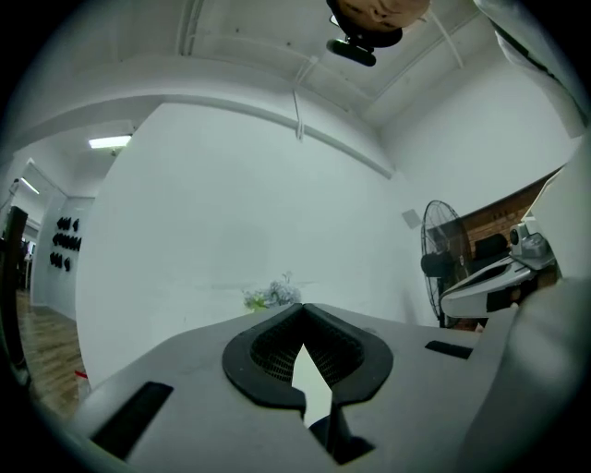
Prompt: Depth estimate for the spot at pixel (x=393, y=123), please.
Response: 52.2 inches.

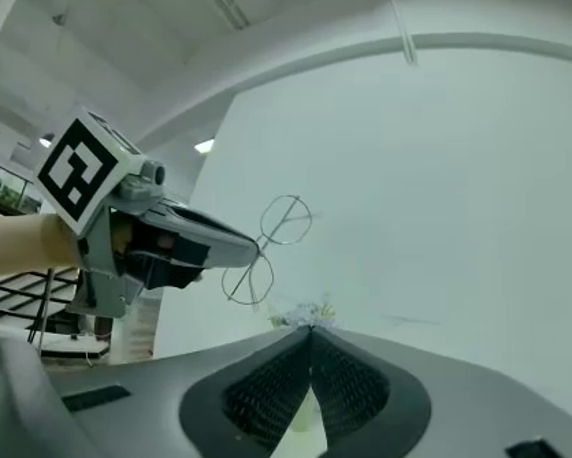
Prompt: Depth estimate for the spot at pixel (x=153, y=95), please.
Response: 84.3 inches.

